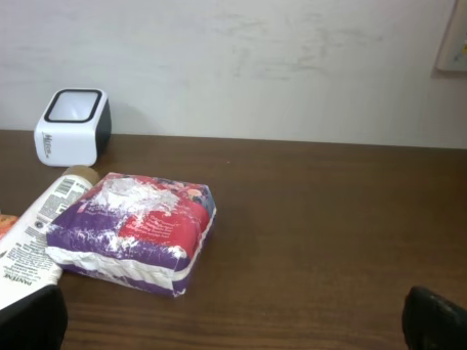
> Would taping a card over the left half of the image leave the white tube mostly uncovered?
no
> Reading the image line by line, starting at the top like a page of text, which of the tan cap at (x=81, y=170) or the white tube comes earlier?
the tan cap
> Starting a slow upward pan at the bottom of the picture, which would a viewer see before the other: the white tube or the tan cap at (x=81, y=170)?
the white tube
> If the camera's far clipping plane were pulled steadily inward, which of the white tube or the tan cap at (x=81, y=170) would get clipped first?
the tan cap
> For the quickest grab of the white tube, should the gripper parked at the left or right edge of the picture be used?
left
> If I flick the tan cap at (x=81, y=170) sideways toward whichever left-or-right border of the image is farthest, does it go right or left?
right
